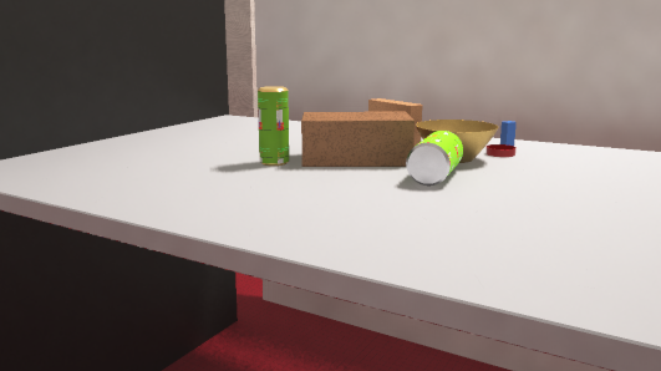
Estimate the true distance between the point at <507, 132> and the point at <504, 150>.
About 73 millimeters.
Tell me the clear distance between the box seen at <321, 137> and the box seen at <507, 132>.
About 194 millimeters.
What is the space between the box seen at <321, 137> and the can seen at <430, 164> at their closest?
About 17 millimeters.
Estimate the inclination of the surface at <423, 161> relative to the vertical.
About 0°.
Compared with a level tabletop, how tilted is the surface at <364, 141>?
About 90°.
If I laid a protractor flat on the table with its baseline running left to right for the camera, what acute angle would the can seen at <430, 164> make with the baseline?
About 69°.
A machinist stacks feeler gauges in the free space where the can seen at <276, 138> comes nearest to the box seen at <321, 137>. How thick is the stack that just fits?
About 23 millimeters.
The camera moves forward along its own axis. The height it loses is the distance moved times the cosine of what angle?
About 75°.
